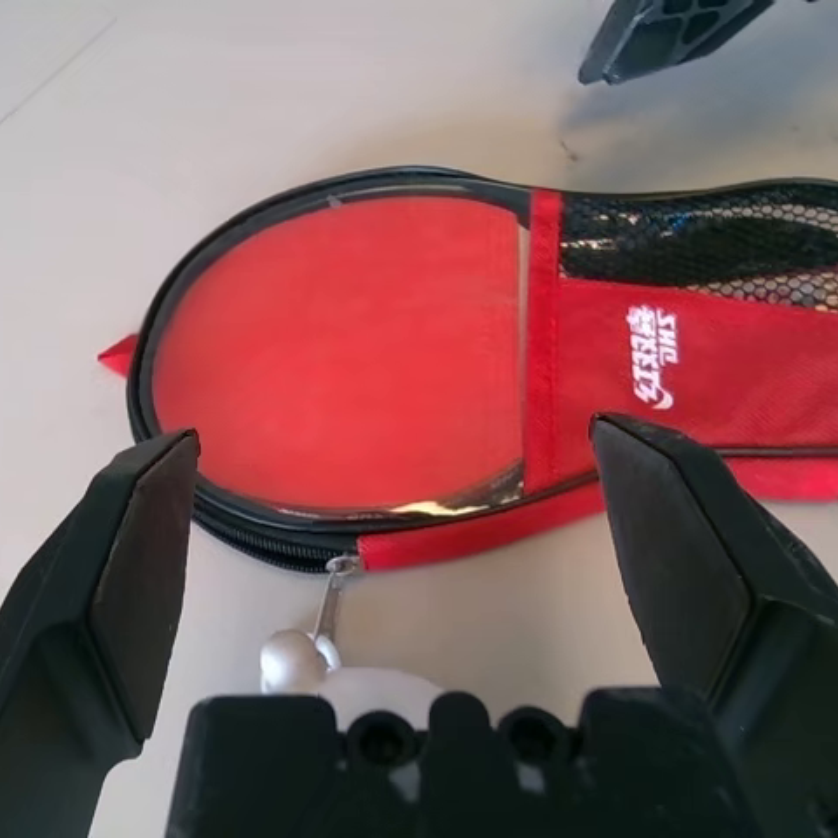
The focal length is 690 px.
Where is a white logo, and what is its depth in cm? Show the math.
Pixel: (653, 332)
Edge pixels: (632, 358), (678, 356)
Size in the image = √((678 - 632)² + (358 - 356)²) = 46 px
True size ≈ 1.5 cm
Distance from the camera = focal length · true size / size in the image = 690 · 1.5 / 46 = 22.5 cm
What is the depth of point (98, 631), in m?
0.08
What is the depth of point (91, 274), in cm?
33.0
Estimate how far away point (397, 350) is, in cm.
25.9
